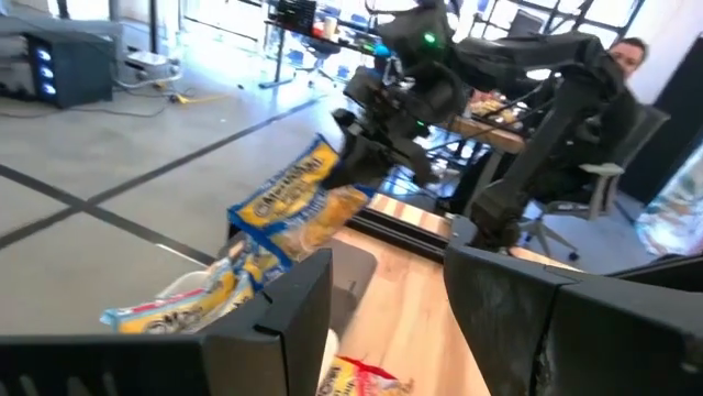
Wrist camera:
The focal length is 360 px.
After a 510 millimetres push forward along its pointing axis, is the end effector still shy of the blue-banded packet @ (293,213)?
nope

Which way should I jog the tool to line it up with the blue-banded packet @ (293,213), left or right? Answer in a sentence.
With respect to the fingers, the blue-banded packet @ (293,213) is located on the left.

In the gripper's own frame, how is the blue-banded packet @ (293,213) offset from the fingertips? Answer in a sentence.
The fingertips will meet the blue-banded packet @ (293,213) after a gripper-frame move of 84 millimetres to the left, 101 millimetres down and 294 millimetres forward.

